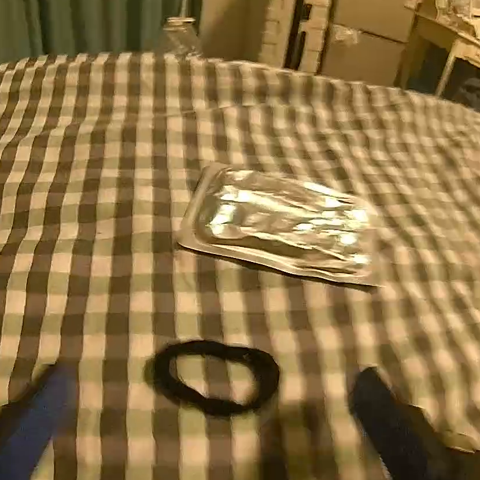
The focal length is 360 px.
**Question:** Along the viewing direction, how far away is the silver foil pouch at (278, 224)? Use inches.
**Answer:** 6.3

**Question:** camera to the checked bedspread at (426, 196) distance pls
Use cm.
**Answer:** 19.8

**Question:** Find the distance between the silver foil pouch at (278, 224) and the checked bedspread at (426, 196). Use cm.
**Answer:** 11.8

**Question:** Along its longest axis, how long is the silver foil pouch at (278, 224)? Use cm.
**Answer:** 9.0

